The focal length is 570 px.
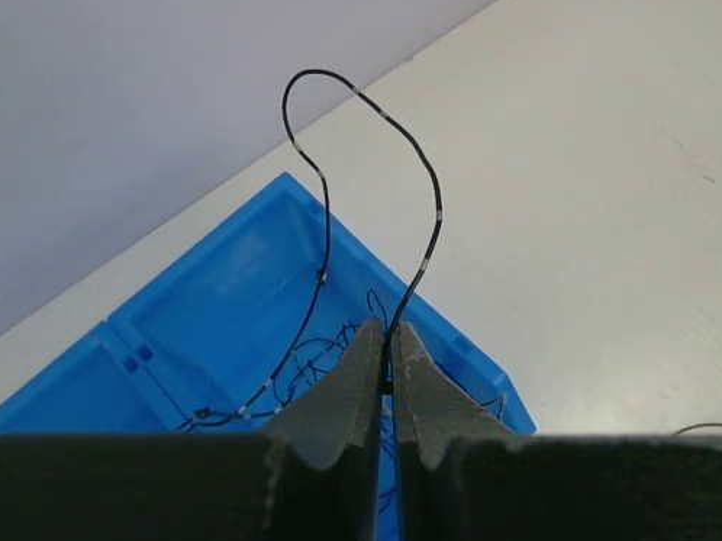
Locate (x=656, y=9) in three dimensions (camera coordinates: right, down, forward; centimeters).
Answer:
(31.2, -27.6, 57.8)

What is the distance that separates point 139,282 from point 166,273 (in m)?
0.143

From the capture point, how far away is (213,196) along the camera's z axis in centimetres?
53.3

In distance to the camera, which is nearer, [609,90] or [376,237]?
[376,237]

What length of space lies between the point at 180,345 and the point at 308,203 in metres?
0.142

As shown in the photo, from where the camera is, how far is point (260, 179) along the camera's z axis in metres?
0.537

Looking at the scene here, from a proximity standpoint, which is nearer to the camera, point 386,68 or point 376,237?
point 376,237

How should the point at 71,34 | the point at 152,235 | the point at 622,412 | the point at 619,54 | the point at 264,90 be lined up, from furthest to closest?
the point at 619,54, the point at 152,235, the point at 264,90, the point at 622,412, the point at 71,34

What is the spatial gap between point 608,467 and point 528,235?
47.6 cm

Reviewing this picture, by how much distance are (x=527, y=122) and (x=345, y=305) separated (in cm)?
24.9

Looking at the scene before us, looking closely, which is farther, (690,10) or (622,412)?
(690,10)

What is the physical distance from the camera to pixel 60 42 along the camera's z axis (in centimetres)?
34.7

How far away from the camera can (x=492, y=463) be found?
3.3cm

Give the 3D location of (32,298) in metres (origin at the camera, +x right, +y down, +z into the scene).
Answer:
(-0.274, 0.023, 0.487)

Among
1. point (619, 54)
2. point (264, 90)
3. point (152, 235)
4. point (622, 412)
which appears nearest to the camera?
point (622, 412)

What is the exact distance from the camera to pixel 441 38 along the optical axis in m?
0.586

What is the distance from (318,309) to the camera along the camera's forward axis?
47.4 cm

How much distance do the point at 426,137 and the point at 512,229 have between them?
0.408ft

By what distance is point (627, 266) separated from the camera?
46.7 cm

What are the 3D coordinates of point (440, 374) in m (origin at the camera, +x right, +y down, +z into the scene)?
(0.015, 0.019, 0.104)

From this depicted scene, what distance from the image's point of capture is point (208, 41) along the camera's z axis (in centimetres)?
41.2

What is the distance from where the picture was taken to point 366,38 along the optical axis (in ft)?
1.692

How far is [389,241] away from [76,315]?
0.904 ft
